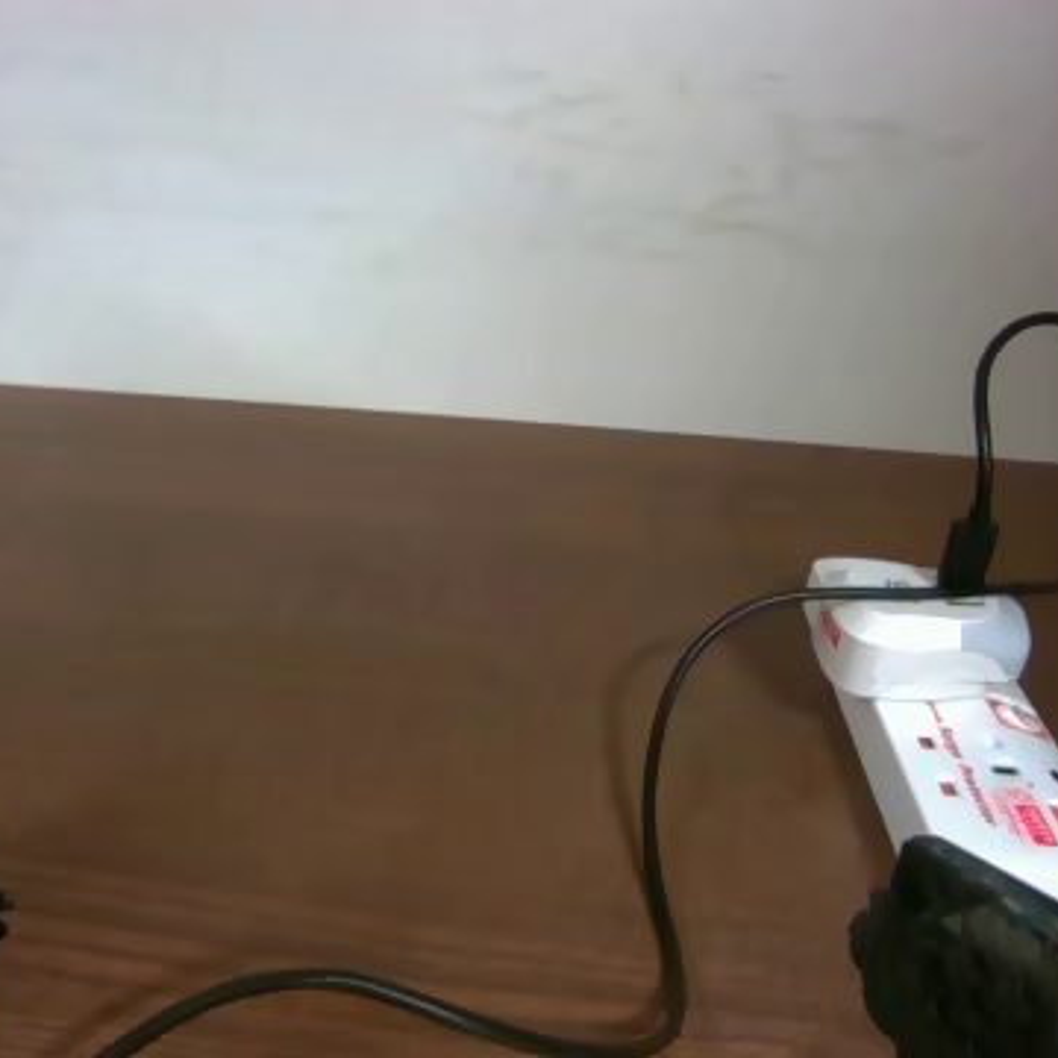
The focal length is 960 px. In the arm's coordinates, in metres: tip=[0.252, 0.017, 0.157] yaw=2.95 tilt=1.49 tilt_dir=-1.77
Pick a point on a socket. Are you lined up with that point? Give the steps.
Socket: pixel (988, 771)
Spot straight below the gripper: below the picture
Gap right in the picture ≈ 0.188 m
Gap up in the picture ≈ 0.171 m
Picture right, in the arm's axes = (cos(yaw), sin(yaw)) = (cos(2.95), sin(2.95)) = (-0.982, 0.190)
Picture up, in the arm's axes = (-sin(yaw), cos(yaw)) = (-0.190, -0.982)
Move = gap right × picture right + gap up × picture up = 0.188 × (-0.982, 0.190) + 0.171 × (-0.190, -0.982) = (-0.217, -0.132) m
Goal = tip + move = (0.252, 0.017) + (-0.217, -0.132) = (0.035, -0.115) m
Length of the move = √((-0.217)² + (-0.132)²) = 0.254 m
Lined up (within 0.02 m)? 0.254 ≥ 0.02, so no
